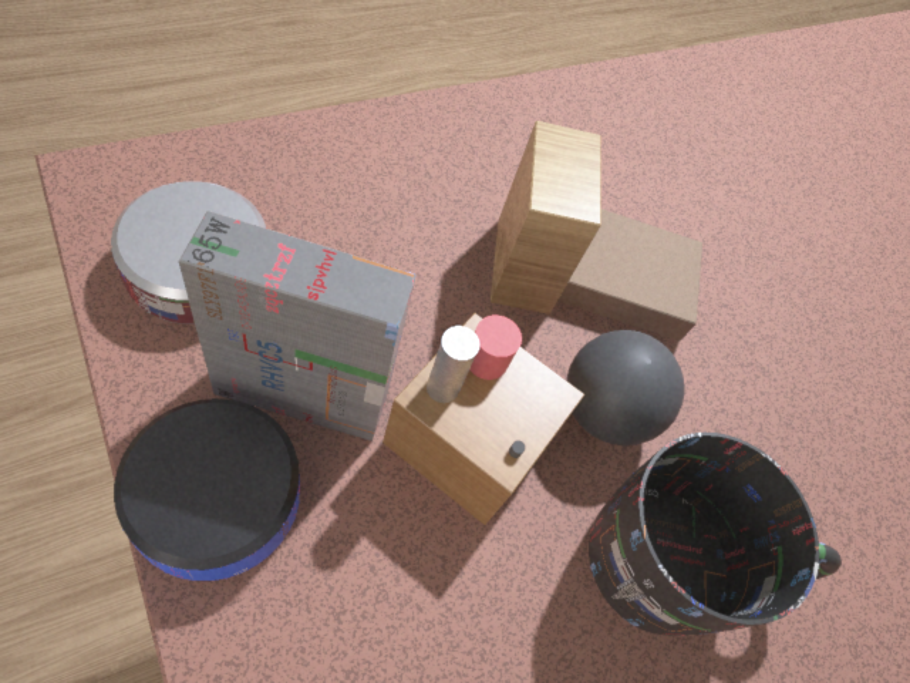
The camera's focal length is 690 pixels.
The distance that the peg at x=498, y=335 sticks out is 25 mm.
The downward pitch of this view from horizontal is 59 degrees.
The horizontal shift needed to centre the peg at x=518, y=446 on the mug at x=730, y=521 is 102 mm.
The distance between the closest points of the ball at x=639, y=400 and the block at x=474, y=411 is 6 mm.
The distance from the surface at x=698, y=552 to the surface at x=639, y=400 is 98 mm.
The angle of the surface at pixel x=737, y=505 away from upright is 4 degrees.
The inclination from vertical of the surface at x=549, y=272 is 0 degrees.
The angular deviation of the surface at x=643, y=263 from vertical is 90 degrees.
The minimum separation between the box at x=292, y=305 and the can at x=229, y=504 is 11 mm.
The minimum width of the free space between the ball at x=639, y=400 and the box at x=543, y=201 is 40 mm.
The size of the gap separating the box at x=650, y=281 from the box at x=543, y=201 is 5 mm.
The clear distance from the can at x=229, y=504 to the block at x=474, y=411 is 50 mm.
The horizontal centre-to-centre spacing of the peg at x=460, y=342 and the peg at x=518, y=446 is 48 mm.
